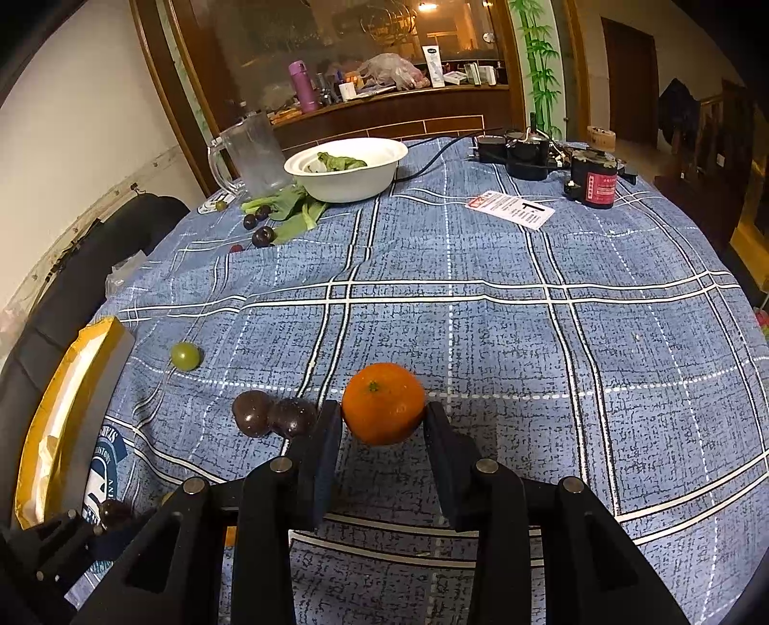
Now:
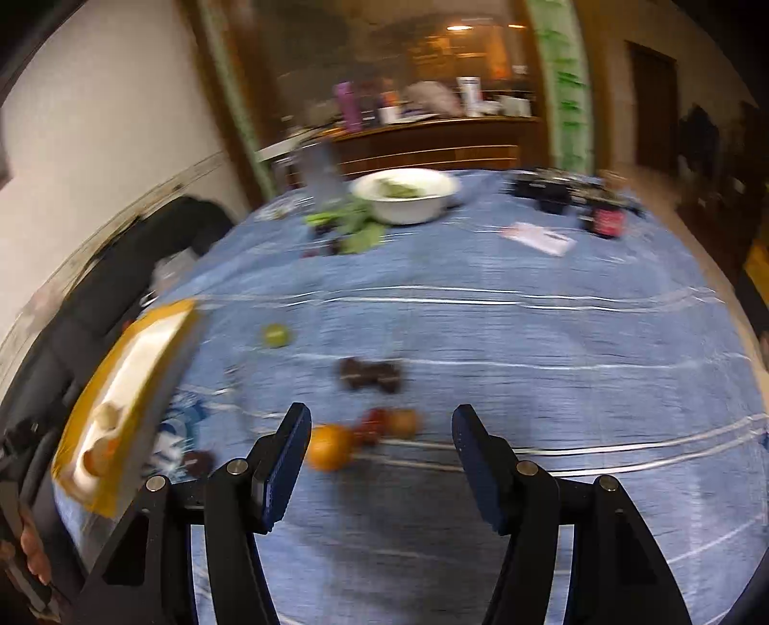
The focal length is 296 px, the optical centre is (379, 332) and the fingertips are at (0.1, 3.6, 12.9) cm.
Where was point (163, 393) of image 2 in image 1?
[91, 425]
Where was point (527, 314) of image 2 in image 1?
[495, 313]
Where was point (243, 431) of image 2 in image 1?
[151, 478]
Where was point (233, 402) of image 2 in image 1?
[143, 441]
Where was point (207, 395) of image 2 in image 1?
[126, 429]
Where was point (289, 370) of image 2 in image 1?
[194, 403]
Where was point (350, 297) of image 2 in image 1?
[269, 301]
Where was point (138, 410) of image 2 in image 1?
[63, 448]
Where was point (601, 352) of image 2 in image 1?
[598, 368]
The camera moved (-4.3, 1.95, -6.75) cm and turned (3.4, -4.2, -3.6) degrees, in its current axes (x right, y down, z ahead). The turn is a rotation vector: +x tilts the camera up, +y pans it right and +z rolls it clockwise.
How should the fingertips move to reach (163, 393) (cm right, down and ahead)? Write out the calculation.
Match in image 1: (91, 425)
Lens distortion: too large to triangulate
Estimated depth ~ 25.3 cm
Right of the camera ~ -23.5 cm
Down from the camera ~ 6.7 cm
From the fingertips = (right, down, depth) - fingertips = (-23.5, 6.7, 25.3) - (0.1, 3.6, 12.9) = (-23.6, 3.1, 12.4) cm
Between the fingers? no
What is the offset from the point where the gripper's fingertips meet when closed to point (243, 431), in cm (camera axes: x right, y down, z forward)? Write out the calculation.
Match in image 1: (151, 478)
Lens distortion: too large to triangulate
Estimated depth ~ 21.8 cm
Right of the camera ~ -11.3 cm
Down from the camera ~ 8.3 cm
From the fingertips = (right, down, depth) - fingertips = (-11.3, 8.3, 21.8) - (0.1, 3.6, 12.9) = (-11.4, 4.7, 8.9) cm
Between the fingers? no
